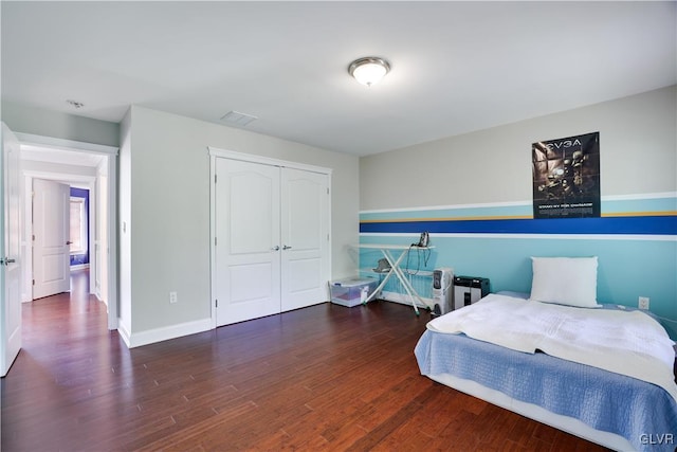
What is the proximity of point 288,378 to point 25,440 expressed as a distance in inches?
61.3

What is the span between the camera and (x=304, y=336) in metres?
3.43

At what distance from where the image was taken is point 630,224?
302cm

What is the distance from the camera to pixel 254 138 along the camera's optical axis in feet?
13.5

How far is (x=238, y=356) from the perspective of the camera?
292cm

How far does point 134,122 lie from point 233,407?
2.89m

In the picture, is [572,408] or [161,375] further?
[161,375]

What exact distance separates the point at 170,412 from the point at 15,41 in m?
2.66

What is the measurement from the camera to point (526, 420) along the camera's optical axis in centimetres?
192

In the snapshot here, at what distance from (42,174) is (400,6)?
6318 mm

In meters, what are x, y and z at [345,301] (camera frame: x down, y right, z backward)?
(1.15, 0.11, -4.73)

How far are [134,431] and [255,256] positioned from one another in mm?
2427

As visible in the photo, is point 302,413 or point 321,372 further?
point 321,372

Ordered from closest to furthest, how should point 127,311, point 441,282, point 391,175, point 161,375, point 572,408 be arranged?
point 572,408, point 161,375, point 127,311, point 441,282, point 391,175

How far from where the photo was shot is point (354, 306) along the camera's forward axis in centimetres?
468

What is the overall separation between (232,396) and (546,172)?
3.84 m

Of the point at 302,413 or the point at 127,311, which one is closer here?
the point at 302,413

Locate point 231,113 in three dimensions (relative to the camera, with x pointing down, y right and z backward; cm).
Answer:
(-124, -119, -341)

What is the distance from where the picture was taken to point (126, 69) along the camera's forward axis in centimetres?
243

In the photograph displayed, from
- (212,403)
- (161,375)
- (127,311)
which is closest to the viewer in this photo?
(212,403)

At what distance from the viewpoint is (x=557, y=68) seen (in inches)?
98.2

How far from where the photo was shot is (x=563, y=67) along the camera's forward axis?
8.14 ft

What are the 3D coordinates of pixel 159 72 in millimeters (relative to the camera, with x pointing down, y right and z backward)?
(-1240, -1450, -2496)
